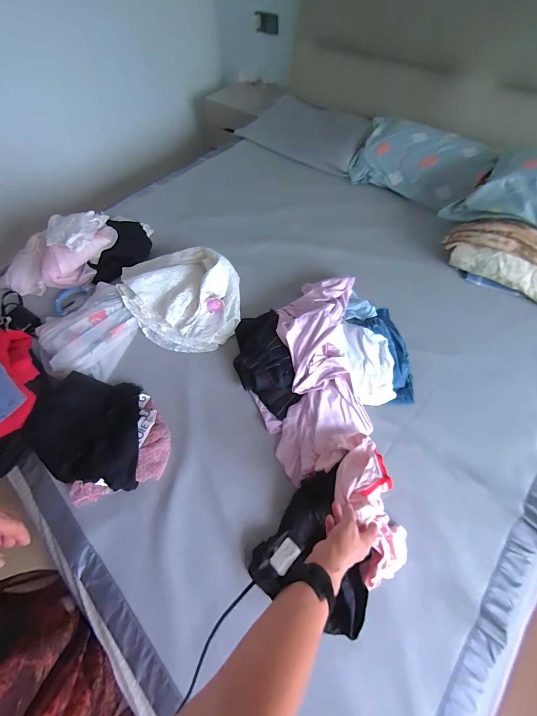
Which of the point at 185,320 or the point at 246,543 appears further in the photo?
the point at 185,320

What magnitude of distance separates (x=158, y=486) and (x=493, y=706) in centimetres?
76.0

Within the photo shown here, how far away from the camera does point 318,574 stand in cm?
43.9

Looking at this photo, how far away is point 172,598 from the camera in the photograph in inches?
26.20

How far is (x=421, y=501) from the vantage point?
2.394ft

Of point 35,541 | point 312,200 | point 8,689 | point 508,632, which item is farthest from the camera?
point 312,200

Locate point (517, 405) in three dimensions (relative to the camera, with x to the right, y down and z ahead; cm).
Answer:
(65.0, 11.4, 82.7)

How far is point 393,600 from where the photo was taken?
0.646 m

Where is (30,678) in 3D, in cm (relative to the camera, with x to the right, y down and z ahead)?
(-31.5, 41.7, 42.8)

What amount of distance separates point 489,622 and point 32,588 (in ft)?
3.352

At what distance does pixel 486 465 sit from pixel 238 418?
0.610 meters

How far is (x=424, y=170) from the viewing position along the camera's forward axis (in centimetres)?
117.8

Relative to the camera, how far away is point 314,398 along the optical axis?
2.597ft

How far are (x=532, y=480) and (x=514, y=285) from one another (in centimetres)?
58.3

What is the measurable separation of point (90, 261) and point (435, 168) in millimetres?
1377

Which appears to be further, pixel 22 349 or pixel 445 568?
pixel 22 349

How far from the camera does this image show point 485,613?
0.645m

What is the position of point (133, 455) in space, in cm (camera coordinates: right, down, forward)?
(-33.1, 23.1, 75.3)

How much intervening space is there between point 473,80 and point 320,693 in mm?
2335

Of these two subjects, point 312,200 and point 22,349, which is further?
point 312,200

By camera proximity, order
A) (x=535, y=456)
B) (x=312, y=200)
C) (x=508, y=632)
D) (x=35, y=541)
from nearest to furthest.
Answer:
(x=508, y=632) < (x=535, y=456) < (x=35, y=541) < (x=312, y=200)

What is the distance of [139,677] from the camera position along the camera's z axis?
2.017 feet

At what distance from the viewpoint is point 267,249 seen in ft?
3.695
